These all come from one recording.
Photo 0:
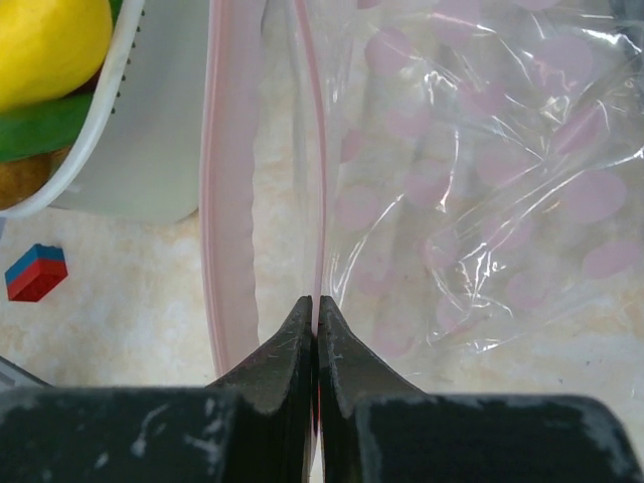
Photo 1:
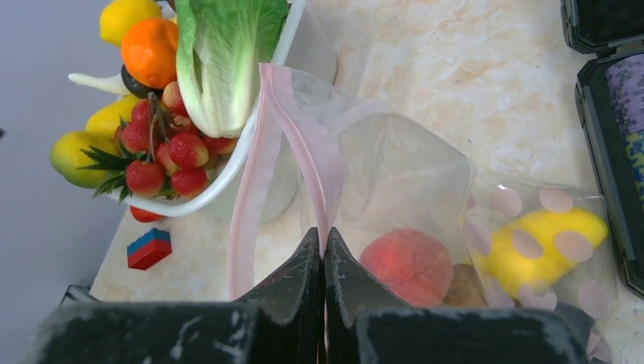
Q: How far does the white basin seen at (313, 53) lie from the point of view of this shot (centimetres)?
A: About 45.4 cm.
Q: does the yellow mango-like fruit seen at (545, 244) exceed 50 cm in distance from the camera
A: No
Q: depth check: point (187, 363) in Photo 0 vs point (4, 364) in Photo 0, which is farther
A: Point (4, 364) in Photo 0 is the farther one.
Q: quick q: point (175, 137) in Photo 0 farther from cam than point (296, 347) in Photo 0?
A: Yes
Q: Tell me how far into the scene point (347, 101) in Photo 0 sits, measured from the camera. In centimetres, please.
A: Point (347, 101) in Photo 0 sits about 35.2 cm away.
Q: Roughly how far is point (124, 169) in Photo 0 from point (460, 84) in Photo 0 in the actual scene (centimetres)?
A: 25.3 cm or so.
